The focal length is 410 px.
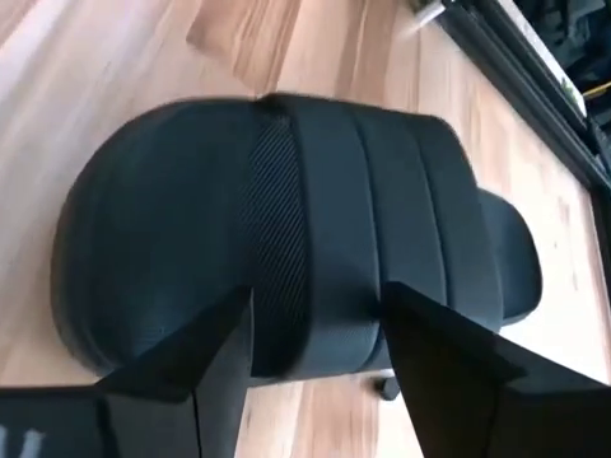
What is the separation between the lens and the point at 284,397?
0.149 metres

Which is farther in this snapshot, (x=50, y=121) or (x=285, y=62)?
(x=285, y=62)

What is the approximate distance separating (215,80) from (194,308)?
0.107 m

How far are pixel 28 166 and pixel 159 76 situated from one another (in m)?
0.059

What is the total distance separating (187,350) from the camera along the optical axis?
0.221ft

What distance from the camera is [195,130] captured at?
10.7 centimetres

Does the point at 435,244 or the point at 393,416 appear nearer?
the point at 435,244

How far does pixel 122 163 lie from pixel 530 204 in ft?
1.132

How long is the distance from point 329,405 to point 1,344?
0.371 feet

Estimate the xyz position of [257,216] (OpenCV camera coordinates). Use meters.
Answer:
(-0.012, -0.003, 0.104)

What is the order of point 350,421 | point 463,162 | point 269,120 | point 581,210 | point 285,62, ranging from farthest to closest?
point 581,210, point 285,62, point 350,421, point 463,162, point 269,120

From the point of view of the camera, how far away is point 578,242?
40.9 centimetres

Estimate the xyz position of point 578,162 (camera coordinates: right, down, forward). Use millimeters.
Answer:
(291, -72, 453)

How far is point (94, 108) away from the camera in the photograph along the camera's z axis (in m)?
0.131

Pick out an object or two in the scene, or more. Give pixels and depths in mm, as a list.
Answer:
- black slide (290, 235): 104 mm

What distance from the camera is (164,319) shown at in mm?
94

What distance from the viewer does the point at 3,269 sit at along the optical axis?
103mm

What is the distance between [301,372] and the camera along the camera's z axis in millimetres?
105
